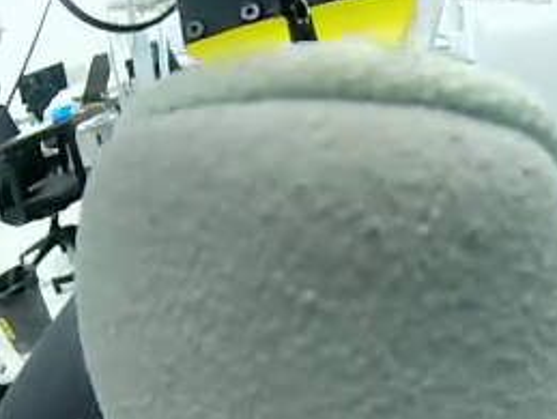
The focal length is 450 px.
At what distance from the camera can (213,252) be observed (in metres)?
0.045

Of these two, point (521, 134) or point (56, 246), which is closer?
point (521, 134)

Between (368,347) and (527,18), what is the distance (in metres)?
0.526

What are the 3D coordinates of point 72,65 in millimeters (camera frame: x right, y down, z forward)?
(-2063, -1481, 4019)

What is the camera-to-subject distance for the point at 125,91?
2085mm

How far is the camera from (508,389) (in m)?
0.039

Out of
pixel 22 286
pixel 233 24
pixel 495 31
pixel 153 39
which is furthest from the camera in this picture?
pixel 153 39

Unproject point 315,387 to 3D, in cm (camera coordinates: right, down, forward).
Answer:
(0.3, 1.7, 4.2)

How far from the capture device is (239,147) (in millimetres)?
45

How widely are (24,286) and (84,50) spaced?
125.87 inches

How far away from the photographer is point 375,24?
0.252 feet

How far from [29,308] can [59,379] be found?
5.436ft

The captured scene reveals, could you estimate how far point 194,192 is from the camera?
4.6cm

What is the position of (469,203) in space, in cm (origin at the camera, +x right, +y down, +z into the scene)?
(1.7, -0.1, 4.0)

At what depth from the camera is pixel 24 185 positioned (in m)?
2.055

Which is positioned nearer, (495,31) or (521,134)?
(521,134)

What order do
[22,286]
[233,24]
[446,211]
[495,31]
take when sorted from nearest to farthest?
1. [446,211]
2. [233,24]
3. [495,31]
4. [22,286]

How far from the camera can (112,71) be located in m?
2.029

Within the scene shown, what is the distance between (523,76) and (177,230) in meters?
0.541

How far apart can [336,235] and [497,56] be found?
61.2 centimetres

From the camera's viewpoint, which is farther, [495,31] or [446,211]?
[495,31]

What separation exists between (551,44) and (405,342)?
470 millimetres

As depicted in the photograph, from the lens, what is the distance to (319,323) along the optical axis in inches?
1.63
